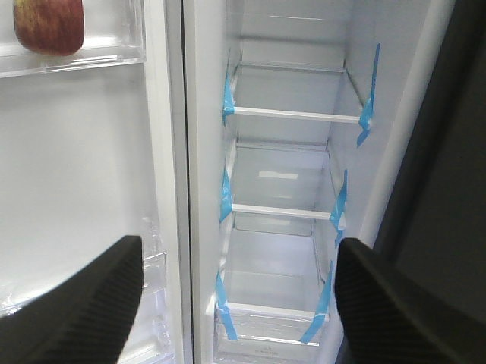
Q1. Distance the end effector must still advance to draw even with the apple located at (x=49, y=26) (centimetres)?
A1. 27.5

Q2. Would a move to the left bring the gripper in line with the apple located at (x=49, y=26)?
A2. yes

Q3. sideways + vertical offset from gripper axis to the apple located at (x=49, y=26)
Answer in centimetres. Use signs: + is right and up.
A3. [-17.6, 7.0]

